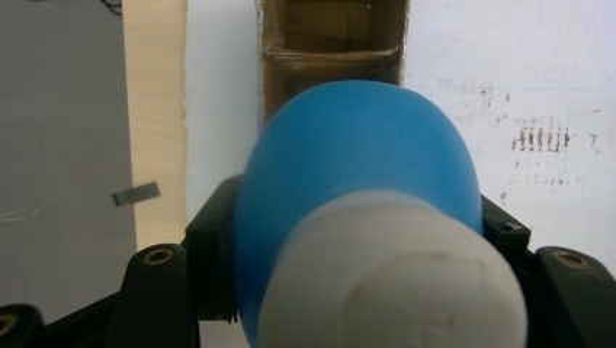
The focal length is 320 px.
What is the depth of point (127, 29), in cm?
40.1
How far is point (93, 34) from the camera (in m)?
1.004
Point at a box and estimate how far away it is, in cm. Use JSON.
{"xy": [330, 41], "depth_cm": 37.5}
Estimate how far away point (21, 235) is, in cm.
112.2
